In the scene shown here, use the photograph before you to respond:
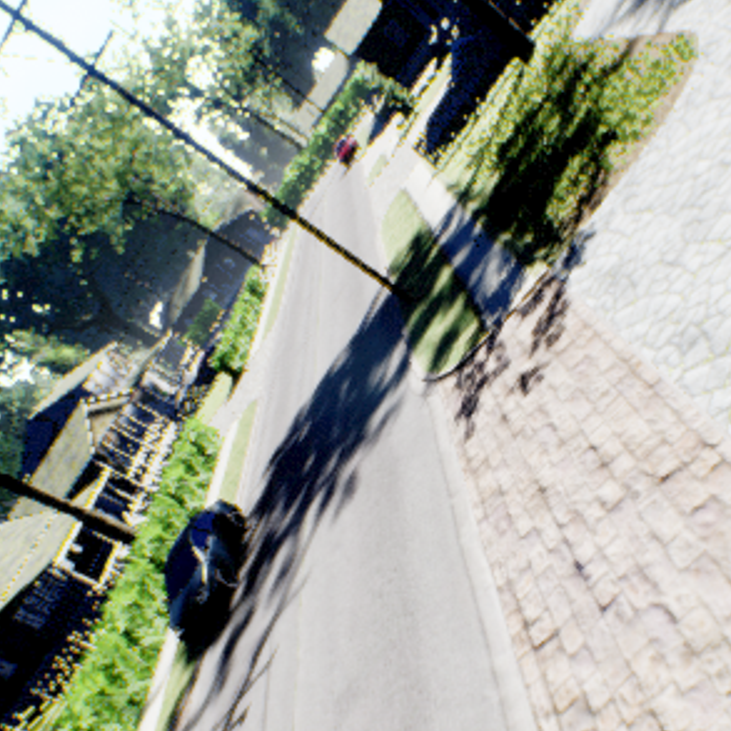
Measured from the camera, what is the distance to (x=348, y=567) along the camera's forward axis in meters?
14.5

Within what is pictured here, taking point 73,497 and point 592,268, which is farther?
point 73,497

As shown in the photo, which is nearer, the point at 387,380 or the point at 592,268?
the point at 592,268

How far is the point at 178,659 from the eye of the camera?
846 inches

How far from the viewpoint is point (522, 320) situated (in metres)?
14.0

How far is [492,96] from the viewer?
29.6 metres

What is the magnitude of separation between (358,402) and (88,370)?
201 feet

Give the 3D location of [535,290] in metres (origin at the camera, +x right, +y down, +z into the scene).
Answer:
(3.12, -1.28, 14.41)

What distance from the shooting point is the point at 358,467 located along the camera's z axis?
1767 cm

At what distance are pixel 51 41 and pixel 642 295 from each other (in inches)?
597

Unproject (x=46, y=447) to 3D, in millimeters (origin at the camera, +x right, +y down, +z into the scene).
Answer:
(-28030, 7936, 75200)

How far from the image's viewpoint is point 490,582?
9.72 m

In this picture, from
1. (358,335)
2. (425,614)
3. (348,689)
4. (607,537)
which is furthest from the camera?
(358,335)

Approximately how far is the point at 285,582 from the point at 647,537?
11.3 metres

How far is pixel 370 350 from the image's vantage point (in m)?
23.3

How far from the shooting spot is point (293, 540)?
1885 cm

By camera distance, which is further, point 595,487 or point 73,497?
point 73,497

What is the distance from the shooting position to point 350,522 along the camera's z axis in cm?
1588

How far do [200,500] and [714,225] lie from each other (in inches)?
1033

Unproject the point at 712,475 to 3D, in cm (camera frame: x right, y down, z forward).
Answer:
(336, 107, 729)

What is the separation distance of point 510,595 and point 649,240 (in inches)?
225

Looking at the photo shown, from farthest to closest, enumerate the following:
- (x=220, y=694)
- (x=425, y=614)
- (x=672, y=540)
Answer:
(x=220, y=694), (x=425, y=614), (x=672, y=540)

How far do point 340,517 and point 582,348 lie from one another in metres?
7.27
